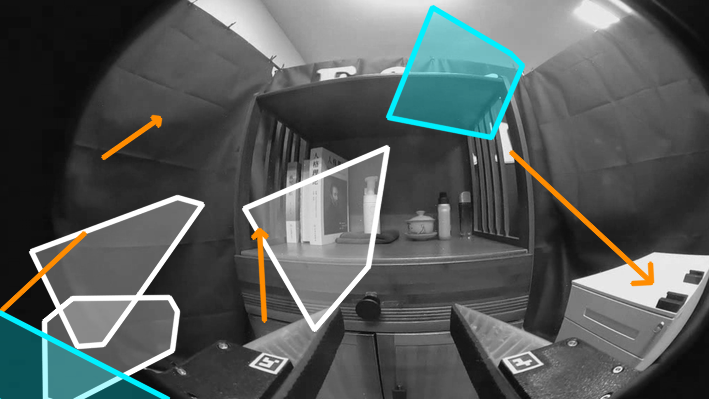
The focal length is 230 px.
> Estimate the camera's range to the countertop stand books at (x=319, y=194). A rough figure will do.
About 55 cm
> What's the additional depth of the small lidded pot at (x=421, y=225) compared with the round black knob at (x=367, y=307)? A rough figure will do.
About 26 cm
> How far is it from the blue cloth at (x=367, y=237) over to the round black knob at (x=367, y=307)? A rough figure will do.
About 27 cm
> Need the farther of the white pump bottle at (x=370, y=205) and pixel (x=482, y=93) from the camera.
The white pump bottle at (x=370, y=205)
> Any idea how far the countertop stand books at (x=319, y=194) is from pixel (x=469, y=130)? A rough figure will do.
About 50 cm
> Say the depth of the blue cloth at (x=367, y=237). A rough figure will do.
About 55 cm
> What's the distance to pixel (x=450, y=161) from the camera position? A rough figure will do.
About 68 cm
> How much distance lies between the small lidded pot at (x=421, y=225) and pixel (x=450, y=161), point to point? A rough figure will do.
About 28 cm
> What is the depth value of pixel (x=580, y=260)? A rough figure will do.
About 67 cm
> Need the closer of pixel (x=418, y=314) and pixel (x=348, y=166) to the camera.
Pixel (x=418, y=314)
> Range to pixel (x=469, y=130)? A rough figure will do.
About 62 cm
